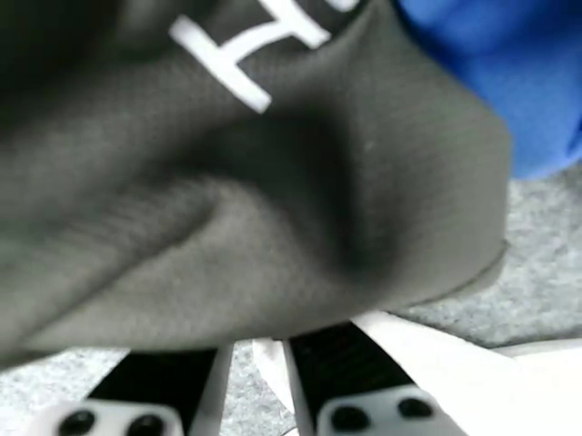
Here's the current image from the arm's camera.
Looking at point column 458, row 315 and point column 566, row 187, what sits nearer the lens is point column 566, row 187.
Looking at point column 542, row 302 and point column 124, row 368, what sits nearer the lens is point column 124, row 368.
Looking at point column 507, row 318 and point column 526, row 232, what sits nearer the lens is point column 526, row 232.
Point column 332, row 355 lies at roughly 90 mm from the camera.
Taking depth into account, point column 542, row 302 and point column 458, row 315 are 23 mm apart.
